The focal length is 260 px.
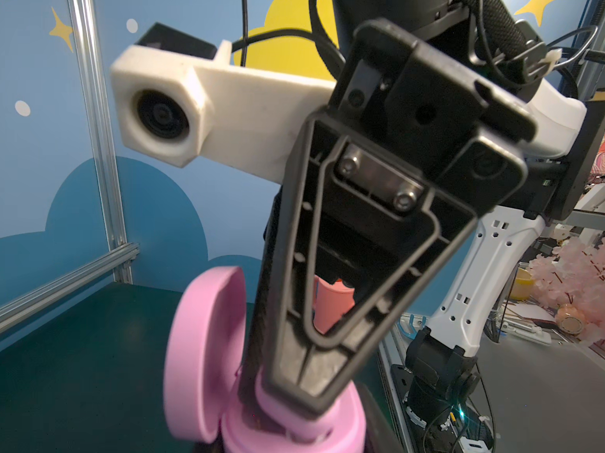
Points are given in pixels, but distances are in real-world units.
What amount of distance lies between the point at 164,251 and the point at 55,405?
1.238 feet

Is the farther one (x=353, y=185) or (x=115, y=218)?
(x=115, y=218)

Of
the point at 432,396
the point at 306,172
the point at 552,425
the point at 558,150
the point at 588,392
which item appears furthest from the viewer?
the point at 588,392

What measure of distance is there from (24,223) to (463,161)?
0.68 m

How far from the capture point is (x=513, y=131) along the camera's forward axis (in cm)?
8.3

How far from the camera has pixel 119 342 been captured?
18.96 inches

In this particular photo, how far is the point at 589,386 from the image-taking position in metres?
0.56

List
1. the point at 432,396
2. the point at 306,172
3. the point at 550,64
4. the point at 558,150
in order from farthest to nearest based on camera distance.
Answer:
the point at 432,396 → the point at 558,150 → the point at 550,64 → the point at 306,172

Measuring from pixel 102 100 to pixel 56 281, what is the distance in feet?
1.23

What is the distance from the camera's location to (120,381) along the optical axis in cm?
40.5

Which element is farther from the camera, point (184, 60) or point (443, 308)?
point (443, 308)

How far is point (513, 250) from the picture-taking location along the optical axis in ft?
1.15

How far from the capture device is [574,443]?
0.43 metres

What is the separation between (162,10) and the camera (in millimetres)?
546

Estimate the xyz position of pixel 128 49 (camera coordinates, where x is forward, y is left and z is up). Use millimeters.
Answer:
(90, 60, 56)

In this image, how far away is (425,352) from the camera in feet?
1.30

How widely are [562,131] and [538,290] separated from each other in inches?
30.14

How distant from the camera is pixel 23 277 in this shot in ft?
1.50

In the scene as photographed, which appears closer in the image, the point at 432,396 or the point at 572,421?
the point at 432,396

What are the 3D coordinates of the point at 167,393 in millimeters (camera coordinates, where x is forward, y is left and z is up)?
(57, 32, -37)

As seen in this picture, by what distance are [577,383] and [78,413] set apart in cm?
93.7

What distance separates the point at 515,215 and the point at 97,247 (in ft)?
2.69

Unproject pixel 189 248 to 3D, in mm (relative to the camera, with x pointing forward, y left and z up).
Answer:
(675, 301, -57)
